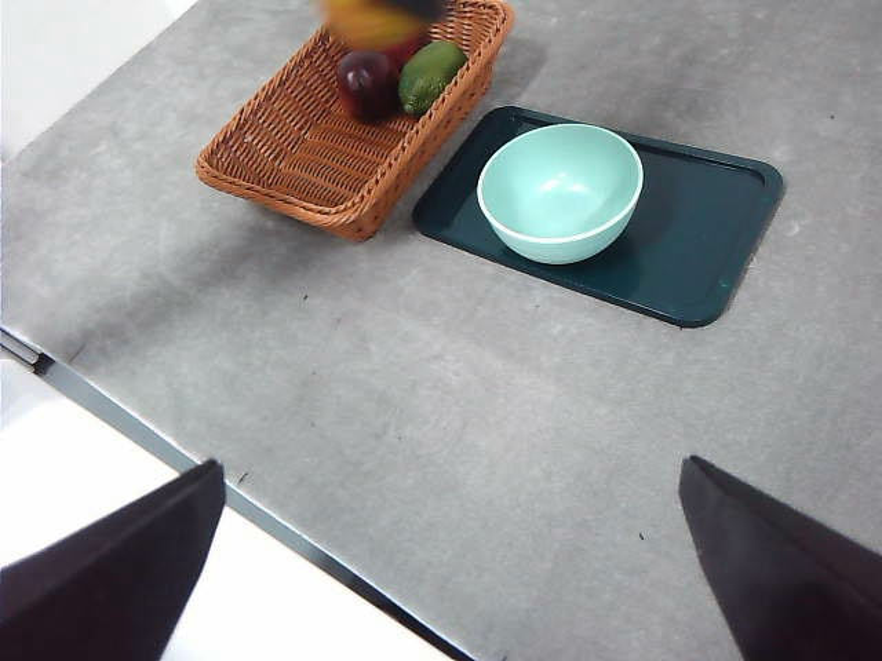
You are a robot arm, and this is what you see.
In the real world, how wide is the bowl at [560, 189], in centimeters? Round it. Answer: roughly 12 cm
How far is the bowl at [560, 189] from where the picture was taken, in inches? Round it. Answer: roughly 20 in
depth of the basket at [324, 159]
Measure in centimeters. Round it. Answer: roughly 60 cm
